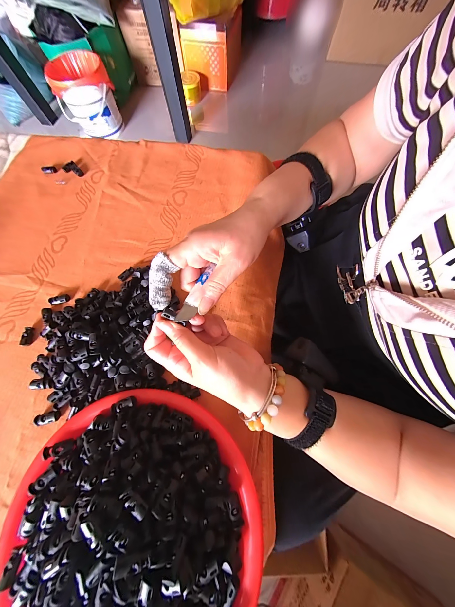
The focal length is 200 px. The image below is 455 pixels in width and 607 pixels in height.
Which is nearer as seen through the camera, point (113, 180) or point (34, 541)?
point (34, 541)

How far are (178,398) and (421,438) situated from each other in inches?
10.36

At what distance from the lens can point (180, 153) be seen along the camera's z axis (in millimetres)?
418

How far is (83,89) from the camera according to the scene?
95.2 cm

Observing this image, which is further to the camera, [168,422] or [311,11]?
[311,11]

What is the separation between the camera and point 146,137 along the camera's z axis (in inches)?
58.62

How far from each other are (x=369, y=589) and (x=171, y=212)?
2.744ft

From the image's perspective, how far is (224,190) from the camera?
380mm

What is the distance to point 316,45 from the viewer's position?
1.54 metres

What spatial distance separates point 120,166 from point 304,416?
527 mm

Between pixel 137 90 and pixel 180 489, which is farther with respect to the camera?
pixel 137 90

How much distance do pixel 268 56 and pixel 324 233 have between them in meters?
2.05

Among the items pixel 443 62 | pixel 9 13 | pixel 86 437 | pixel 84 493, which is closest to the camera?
pixel 443 62

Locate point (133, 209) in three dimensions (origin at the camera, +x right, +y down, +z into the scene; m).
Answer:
(-0.173, -0.174, 0.375)

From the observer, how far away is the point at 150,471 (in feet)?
0.63

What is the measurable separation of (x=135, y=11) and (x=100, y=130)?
60.7 cm

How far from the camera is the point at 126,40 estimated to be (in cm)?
113.3

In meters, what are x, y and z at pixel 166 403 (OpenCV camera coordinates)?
(-0.073, 0.119, 0.243)

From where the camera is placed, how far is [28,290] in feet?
1.08

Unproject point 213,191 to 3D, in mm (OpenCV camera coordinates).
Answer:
(-25, -210, 381)

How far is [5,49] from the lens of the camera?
37.46 inches

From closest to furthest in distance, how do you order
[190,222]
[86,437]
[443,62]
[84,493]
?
1. [443,62]
2. [84,493]
3. [86,437]
4. [190,222]

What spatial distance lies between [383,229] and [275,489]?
0.949 feet
